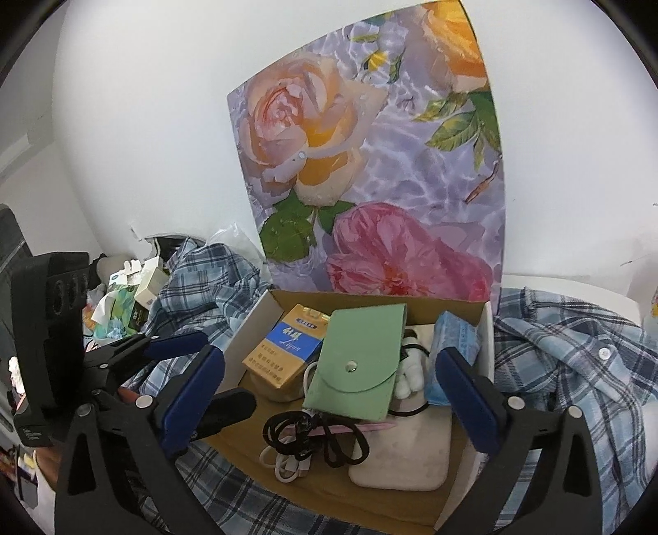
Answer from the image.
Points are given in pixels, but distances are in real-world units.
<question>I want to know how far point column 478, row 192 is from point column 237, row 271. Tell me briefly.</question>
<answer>349 mm</answer>
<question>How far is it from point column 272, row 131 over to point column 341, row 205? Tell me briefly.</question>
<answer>Straight line: 117 mm.</answer>
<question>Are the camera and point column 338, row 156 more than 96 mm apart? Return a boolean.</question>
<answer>true</answer>
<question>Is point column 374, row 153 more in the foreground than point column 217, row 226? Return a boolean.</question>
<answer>true</answer>
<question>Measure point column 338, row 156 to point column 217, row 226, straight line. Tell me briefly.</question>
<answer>Just about 338 mm.</answer>
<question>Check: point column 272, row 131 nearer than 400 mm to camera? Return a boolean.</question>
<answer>true</answer>
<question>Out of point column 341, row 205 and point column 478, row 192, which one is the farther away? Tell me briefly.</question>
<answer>That's point column 341, row 205.</answer>
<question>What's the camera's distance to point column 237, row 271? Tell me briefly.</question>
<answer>Looks like 387 mm.</answer>
